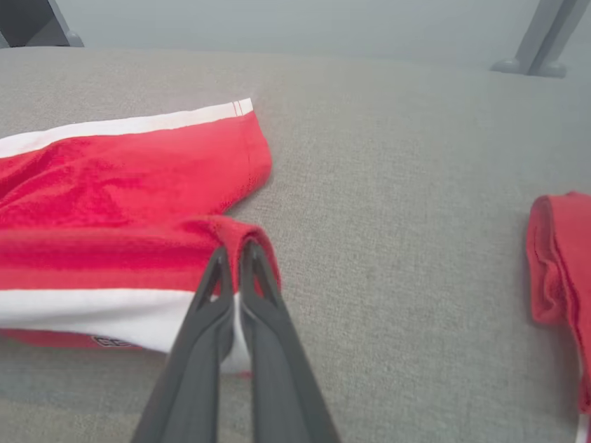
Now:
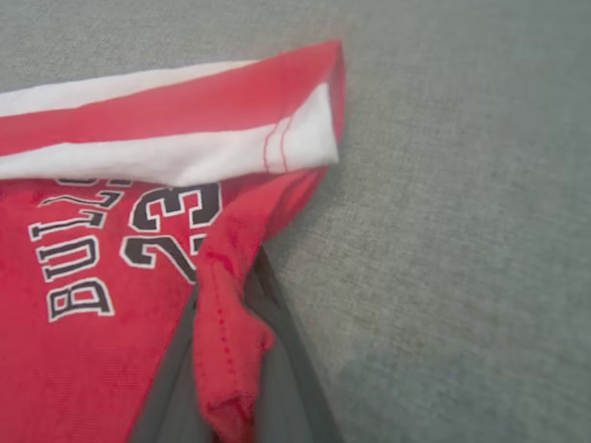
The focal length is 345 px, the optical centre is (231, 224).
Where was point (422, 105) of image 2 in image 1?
[258, 116]
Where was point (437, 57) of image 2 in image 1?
[265, 101]
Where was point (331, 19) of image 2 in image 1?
[225, 88]
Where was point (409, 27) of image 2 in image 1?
[256, 91]
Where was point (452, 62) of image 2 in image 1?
[270, 102]
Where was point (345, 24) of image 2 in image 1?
[231, 90]
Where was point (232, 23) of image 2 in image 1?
[181, 88]
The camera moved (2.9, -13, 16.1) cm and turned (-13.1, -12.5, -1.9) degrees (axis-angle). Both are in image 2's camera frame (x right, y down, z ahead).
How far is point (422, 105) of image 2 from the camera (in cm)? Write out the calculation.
In image 1: (258, 116)
Lens distortion: small
Without the rotation = (258, 116) rotated by (13.1, 12.5, 1.9) degrees = (350, 15)
Parallax in y = 15 - 105 = -90 px
Pixels from centre = 15 - 224 = -209 px
Depth = (focal length * move down - pixels from centre * move ahead) / parallax = (345 * (-13) - (-209) * 16.1) / (-90) = (-4485 - (-3364.9)) / (-90) = -1120.1 / (-90) = 12.4 cm
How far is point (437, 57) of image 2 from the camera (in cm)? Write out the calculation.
In image 1: (265, 101)
Lens distortion: small
Without the rotation = (265, 101) rotated by (13.1, 12.5, 1.9) degrees = (360, -5)
Parallax in x = 360 - 437 = -77 px
Pixels from centre = 360 - 231 = 129 px
Depth = (focal length * move right - pixels from centre * move ahead) / parallax = (345 * 2.9 - 129 * 16.1) / (-77) = (1000.5 - 2076.9) / (-77) = -1076.4 / (-77) = 14.0 cm
